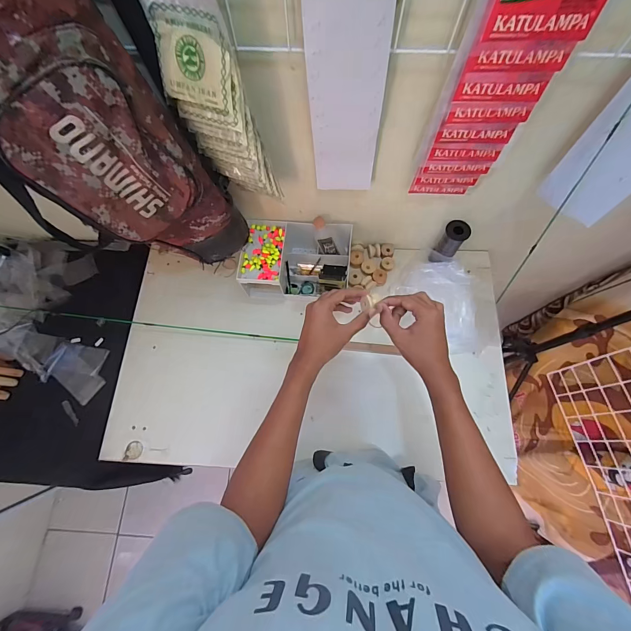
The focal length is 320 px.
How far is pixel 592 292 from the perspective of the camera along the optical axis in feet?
2.662

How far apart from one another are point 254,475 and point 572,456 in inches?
35.74

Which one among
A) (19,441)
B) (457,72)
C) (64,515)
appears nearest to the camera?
(457,72)

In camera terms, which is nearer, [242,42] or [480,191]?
[242,42]

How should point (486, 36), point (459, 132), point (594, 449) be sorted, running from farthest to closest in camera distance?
point (594, 449) → point (459, 132) → point (486, 36)

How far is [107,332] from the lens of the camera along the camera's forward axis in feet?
2.315

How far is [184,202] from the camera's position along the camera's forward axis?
0.463 metres

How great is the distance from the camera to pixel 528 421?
41.43 inches

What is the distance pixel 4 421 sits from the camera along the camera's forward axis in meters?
0.637

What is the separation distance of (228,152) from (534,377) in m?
1.117

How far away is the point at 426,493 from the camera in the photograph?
1.586 ft

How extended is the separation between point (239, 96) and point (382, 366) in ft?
1.682

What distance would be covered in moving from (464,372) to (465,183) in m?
0.366

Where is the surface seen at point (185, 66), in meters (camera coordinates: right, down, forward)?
(-0.144, -0.276, 0.350)

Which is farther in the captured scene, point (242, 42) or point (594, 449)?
point (594, 449)

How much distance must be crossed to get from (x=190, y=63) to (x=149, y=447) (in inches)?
25.45

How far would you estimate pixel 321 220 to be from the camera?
2.182 ft

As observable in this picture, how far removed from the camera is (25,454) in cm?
61.4

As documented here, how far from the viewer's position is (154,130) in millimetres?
376

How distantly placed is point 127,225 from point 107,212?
0.033 metres

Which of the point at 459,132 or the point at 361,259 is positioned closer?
the point at 459,132

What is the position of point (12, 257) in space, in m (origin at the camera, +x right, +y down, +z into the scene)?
(-0.712, -0.138, 0.744)

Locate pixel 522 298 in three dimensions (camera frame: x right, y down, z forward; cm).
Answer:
(64.0, -5.4, 97.5)
